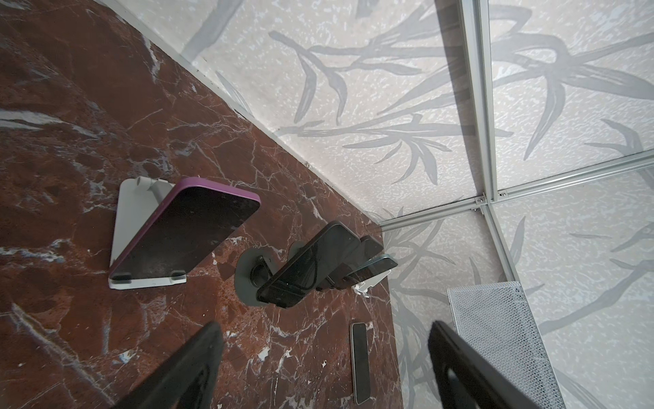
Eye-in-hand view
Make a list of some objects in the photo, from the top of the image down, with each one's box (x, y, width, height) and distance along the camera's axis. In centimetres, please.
1. purple smartphone: [109, 177, 151, 104], 18.5 cm
2. white phone stand: [108, 177, 78, 113], 25.4 cm
3. black smartphone: [256, 221, 104, 87], 30.8 cm
4. black phone stand: [234, 221, 163, 87], 32.0 cm
5. black smartphone: [318, 235, 65, 55], 38.5 cm
6. black smartphone: [337, 254, 61, 35], 46.1 cm
7. white perforated metal panel: [448, 282, 117, 127], 62.5 cm
8. black smartphone: [350, 323, 21, 82], 52.1 cm

